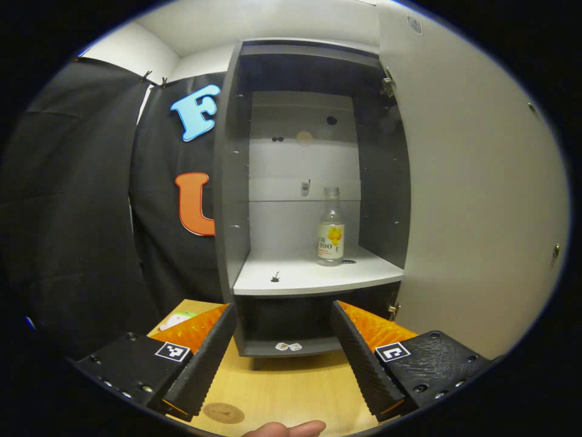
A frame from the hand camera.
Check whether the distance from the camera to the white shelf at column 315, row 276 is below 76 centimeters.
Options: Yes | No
Yes
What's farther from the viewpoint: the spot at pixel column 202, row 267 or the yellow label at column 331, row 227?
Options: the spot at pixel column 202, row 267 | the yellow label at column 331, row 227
the spot at pixel column 202, row 267
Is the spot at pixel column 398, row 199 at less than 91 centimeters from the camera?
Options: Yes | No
Yes
